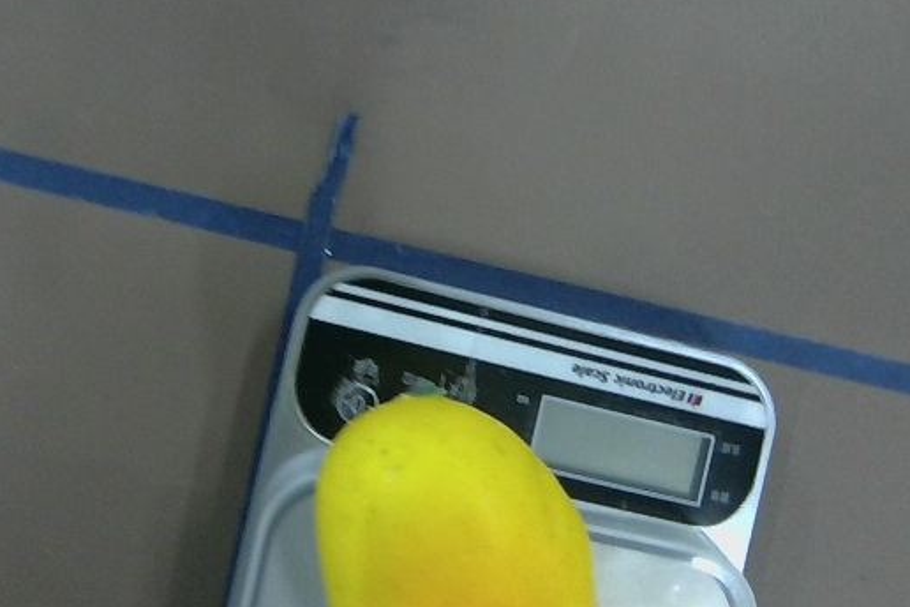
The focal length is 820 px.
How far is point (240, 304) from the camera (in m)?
0.251
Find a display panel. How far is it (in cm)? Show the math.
Position in the image: (618, 449)
Edge pixels: (535, 431), (705, 471)
Size in pixels = √((705 − 535)² + (471 − 431)²) = 175 px
Real size ≈ 5.1 cm
Depth = focal length × real size / size in pixels = 820 × 5.1 / 175 = 23.9 cm
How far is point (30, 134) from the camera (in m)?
0.246
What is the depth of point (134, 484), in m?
0.251
